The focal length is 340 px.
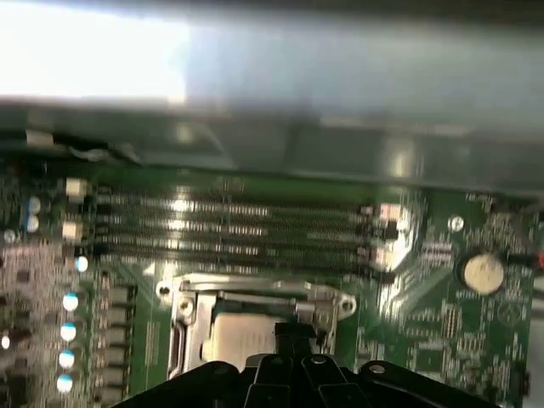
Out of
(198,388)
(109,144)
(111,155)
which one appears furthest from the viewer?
(111,155)

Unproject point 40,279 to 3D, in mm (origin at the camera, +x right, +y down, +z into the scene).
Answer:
(-122, 37, 176)

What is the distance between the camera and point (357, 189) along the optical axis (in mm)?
172

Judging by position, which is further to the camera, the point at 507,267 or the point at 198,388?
the point at 507,267

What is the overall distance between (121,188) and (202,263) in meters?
0.058

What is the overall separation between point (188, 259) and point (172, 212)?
0.085 ft

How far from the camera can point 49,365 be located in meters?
0.176

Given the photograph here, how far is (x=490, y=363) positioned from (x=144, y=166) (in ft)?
0.685

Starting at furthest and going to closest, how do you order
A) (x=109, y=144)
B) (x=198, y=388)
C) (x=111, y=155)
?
(x=111, y=155), (x=109, y=144), (x=198, y=388)

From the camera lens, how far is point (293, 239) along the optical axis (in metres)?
0.173

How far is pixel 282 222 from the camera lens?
0.568ft

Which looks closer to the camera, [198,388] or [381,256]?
[198,388]

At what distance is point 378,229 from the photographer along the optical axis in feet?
0.533

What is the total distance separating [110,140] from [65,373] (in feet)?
0.423

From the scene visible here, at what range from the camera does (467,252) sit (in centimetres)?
17.4

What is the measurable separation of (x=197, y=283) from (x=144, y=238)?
0.119ft

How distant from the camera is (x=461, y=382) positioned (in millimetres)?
175

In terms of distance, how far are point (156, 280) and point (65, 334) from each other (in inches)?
2.04

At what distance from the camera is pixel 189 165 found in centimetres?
17.1

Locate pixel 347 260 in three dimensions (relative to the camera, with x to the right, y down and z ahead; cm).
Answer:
(3.9, 2.6, 17.3)

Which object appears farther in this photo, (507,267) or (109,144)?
(507,267)

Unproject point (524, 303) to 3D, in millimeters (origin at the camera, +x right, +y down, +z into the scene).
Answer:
(134, 50, 175)

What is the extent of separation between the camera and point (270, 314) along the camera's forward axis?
170 millimetres
